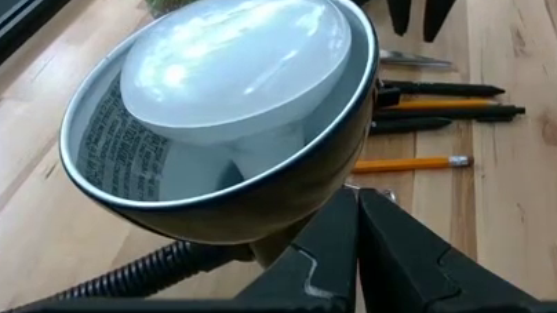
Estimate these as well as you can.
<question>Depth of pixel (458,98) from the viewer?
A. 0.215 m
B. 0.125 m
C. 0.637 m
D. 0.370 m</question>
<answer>D</answer>
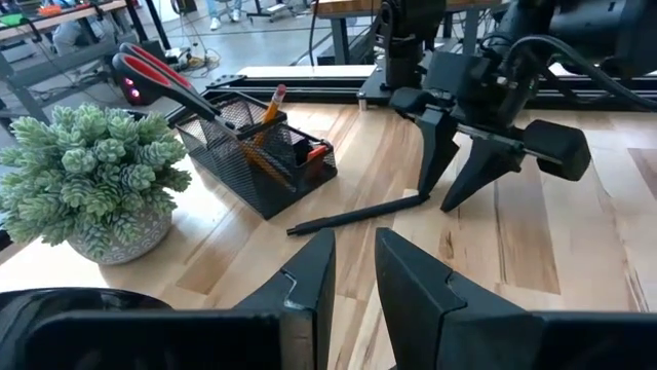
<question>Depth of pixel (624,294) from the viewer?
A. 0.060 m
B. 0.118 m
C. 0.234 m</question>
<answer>C</answer>
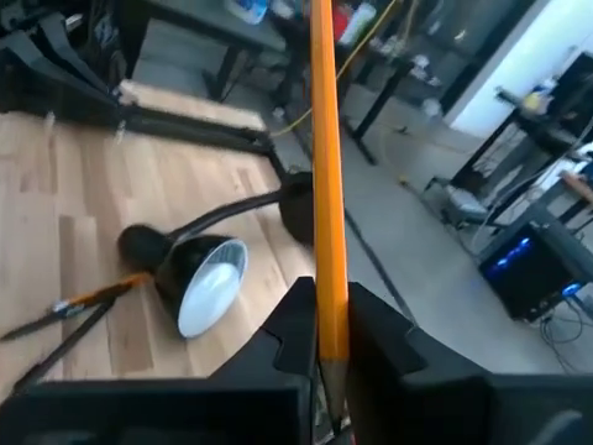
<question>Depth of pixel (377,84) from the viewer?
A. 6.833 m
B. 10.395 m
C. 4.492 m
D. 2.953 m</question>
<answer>C</answer>
